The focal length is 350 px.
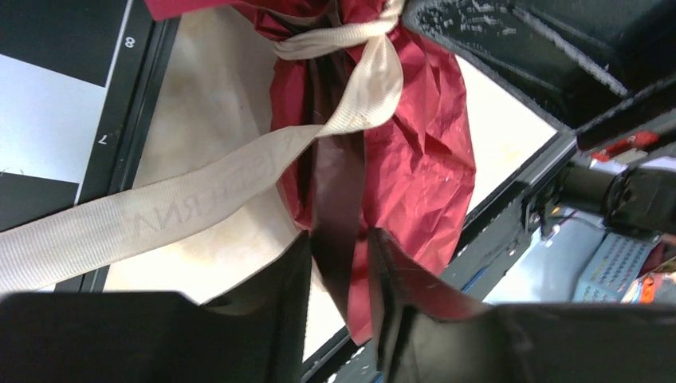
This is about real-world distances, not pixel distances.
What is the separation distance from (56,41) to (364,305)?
0.139 metres

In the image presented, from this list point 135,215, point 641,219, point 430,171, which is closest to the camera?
point 135,215

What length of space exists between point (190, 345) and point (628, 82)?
0.477ft

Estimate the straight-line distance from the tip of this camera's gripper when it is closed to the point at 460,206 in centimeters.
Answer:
8.1

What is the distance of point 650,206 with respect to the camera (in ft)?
1.260

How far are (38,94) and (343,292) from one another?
4.71 inches

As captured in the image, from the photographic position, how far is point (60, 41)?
0.107 metres

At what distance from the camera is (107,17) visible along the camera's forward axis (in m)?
0.113

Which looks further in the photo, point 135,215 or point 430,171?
point 430,171

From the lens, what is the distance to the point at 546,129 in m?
0.420

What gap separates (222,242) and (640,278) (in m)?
0.939

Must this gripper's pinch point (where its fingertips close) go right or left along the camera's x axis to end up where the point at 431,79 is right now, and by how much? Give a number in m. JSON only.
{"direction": "right", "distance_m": 0.038}

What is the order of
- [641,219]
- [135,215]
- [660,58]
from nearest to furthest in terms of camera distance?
1. [660,58]
2. [135,215]
3. [641,219]

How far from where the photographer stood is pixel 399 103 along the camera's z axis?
0.441 feet

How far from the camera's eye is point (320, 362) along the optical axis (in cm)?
28.7

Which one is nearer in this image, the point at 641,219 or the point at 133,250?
the point at 133,250

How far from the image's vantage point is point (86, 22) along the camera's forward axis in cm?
11.0

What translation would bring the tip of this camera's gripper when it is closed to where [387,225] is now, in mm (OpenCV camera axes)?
(19, -5, 1)

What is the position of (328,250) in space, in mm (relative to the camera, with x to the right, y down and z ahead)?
(-6, 22, 129)

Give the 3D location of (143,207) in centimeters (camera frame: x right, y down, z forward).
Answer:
(-8.3, 0.6, 14.2)

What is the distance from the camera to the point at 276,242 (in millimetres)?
214

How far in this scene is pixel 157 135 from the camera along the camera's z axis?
15.2cm

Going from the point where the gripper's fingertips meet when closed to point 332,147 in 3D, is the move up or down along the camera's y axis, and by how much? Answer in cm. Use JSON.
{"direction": "up", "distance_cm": 3.5}

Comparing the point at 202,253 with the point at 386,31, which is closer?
the point at 386,31

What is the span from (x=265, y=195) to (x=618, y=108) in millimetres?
164

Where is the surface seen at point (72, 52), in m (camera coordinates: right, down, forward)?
(-0.088, -0.045, 0.110)
